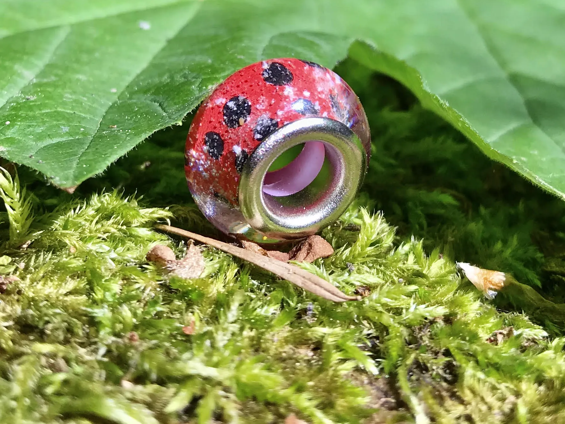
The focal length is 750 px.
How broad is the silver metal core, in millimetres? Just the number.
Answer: 10
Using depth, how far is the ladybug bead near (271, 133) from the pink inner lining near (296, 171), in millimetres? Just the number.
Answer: 9
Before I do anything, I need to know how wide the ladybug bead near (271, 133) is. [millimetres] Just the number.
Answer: 13
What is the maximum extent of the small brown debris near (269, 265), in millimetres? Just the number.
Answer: 14
